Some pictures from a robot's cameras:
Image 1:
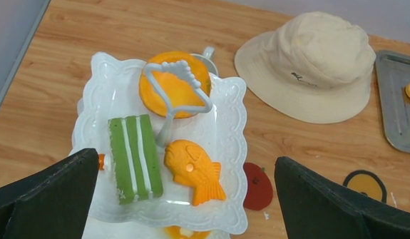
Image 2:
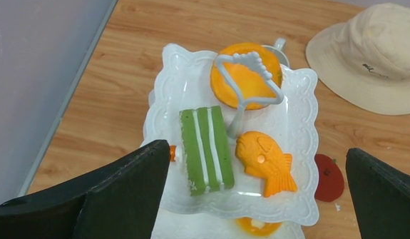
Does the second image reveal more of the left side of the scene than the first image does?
Yes.
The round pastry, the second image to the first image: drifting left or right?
Left.
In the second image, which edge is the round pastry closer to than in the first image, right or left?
Right.
